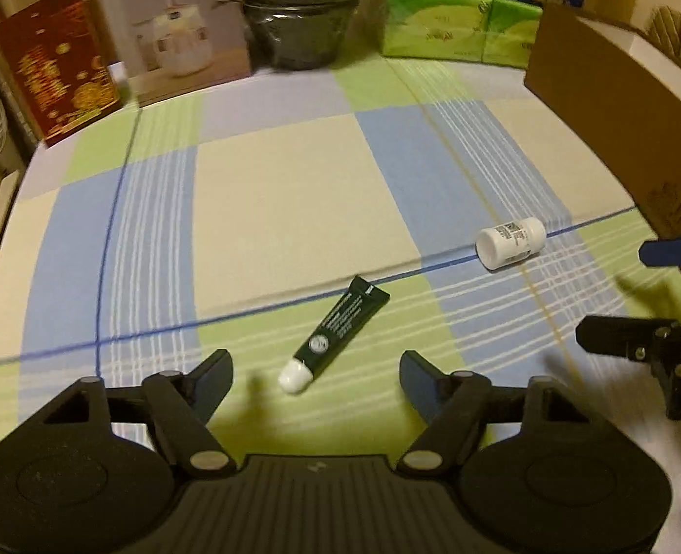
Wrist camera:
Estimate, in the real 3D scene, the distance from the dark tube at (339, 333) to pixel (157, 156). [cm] 23 centimeters.
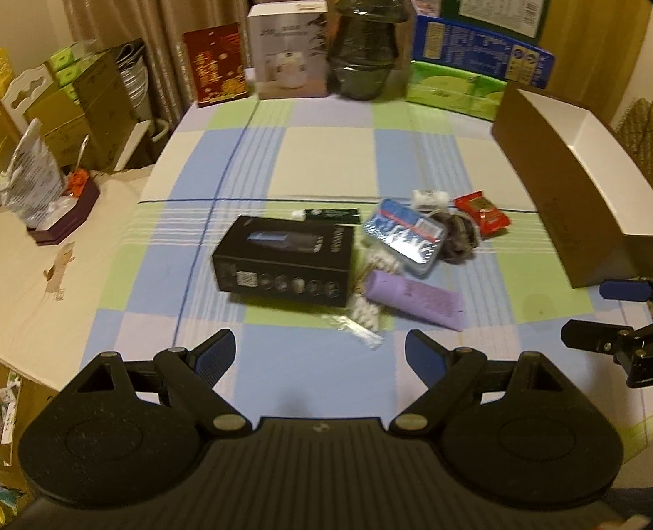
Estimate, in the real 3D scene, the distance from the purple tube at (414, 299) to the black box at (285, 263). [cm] 12 centimeters.
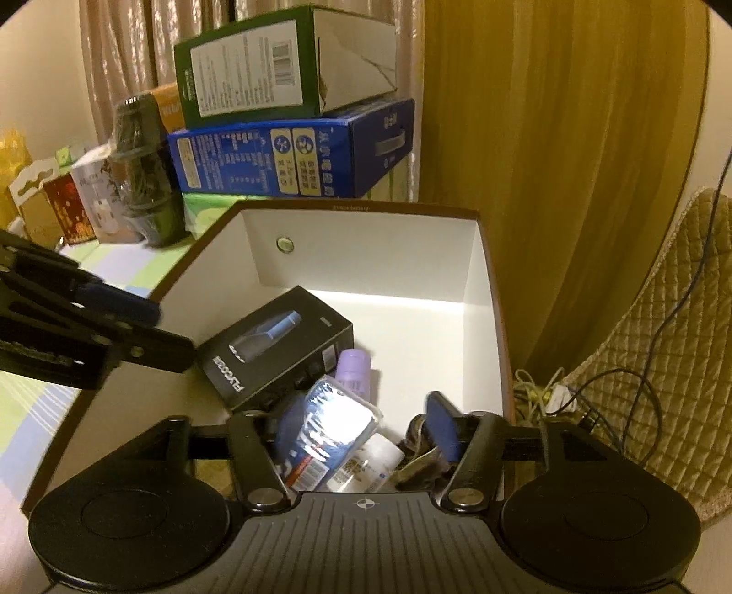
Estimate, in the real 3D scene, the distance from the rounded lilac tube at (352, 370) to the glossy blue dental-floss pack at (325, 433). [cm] 7 centimeters.
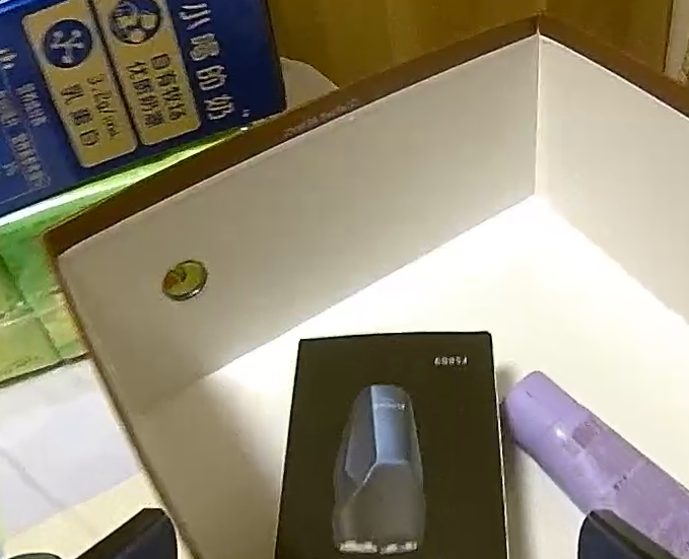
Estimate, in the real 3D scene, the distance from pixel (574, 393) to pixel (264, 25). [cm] 21 centimeters.
